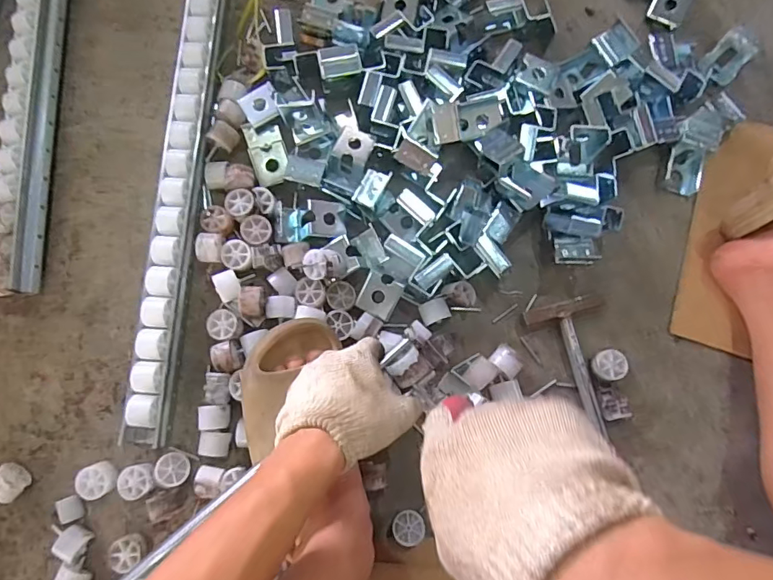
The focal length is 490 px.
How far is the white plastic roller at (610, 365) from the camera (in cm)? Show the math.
Edge pixels: (590, 365), (629, 365)
True span ≈ 4.5 cm
Span in the image = 629 - 590 = 39 px
Depth = focal length * true span / span in the image = 490 * 4.5 / 39 = 56.5 cm
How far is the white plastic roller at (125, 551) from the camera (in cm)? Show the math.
Edge pixels: (109, 567), (144, 538)
True span ≈ 4.9 cm
Span in the image = sqrt((144 - 109)^2 + (567 - 538)^2) = 45 px
Depth = focal length * true span / span in the image = 490 * 4.9 / 45 = 53.4 cm
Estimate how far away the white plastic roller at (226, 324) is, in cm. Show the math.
Edge pixels: (205, 324), (243, 325)
True span ≈ 4.4 cm
Span in the image = sqrt((243 - 205)^2 + (325 - 324)^2) = 38 px
Depth = focal length * true span / span in the image = 490 * 4.4 / 38 = 56.7 cm
